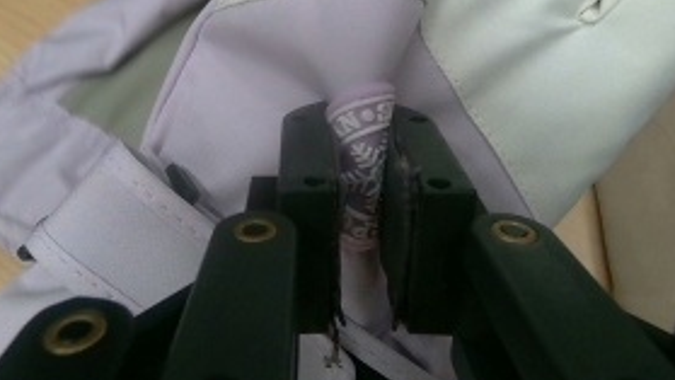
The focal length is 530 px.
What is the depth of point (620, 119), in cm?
11.7
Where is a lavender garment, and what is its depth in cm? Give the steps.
Location: (361, 107)
Edge pixels: (360, 88), (360, 250)
Span in the image = 250 - 88 = 162 px
Real span ≈ 3.0 cm
Distance from the camera = focal length × real span / span in the image = 530 × 3.0 / 162 = 9.8 cm
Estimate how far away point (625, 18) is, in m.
0.119
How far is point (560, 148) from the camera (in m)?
0.118
